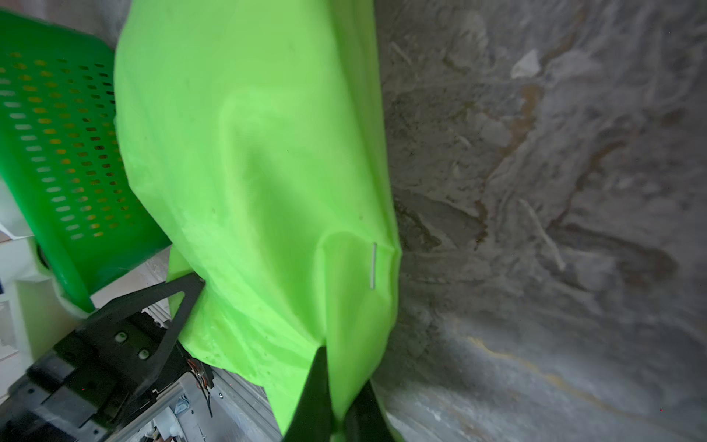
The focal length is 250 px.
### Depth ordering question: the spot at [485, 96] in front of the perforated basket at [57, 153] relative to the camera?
Yep.

